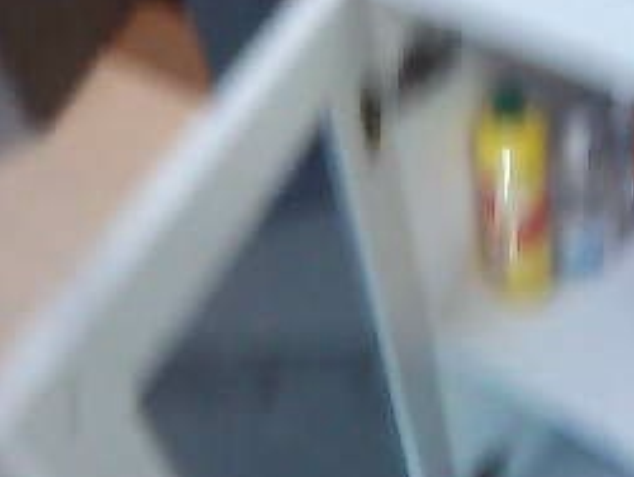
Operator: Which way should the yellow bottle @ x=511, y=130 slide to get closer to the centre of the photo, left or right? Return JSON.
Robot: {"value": "left"}
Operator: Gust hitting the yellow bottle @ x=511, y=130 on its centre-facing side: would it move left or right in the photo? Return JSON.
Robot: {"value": "right"}
